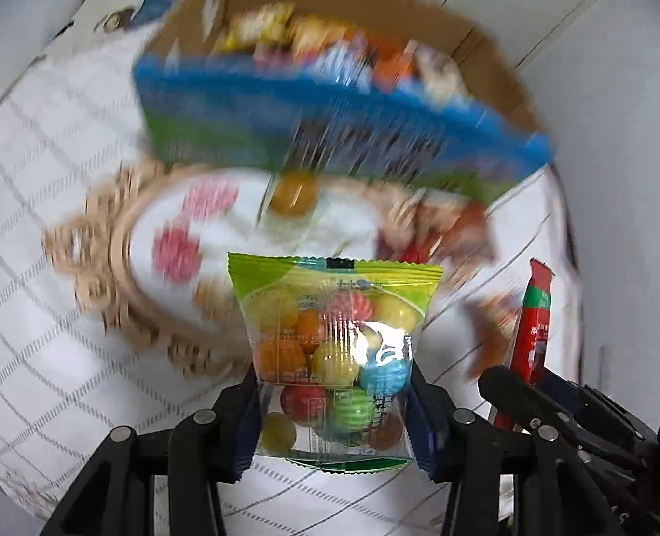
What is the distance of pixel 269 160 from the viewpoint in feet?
0.717

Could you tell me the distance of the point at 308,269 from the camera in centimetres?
9.2

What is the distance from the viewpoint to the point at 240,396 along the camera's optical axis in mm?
85

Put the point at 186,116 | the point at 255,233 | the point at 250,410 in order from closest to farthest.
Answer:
the point at 250,410 → the point at 186,116 → the point at 255,233

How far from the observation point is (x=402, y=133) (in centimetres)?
18.8

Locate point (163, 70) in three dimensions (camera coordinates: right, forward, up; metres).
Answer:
(-0.093, 0.118, 0.112)

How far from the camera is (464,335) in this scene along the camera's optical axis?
24.9 centimetres

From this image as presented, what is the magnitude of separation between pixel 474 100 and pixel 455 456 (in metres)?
0.372

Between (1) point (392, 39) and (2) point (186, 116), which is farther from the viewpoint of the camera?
(1) point (392, 39)

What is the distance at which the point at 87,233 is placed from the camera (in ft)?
0.585

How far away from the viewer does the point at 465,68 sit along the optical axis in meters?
0.299

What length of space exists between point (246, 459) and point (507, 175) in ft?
0.921

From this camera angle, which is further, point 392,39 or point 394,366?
point 392,39

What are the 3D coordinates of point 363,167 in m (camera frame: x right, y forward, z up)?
(0.027, 0.232, 0.083)

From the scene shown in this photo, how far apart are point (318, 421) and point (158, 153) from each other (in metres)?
0.219

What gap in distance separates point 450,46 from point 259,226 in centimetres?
36.9

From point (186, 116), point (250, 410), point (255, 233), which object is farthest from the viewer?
point (255, 233)

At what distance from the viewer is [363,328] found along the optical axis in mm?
91

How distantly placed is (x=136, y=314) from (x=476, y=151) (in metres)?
0.289

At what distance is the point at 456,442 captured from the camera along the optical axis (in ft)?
0.216

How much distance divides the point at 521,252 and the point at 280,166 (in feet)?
0.889

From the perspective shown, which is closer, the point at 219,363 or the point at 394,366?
the point at 394,366

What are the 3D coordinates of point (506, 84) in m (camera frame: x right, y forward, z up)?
(0.195, 0.240, 0.208)
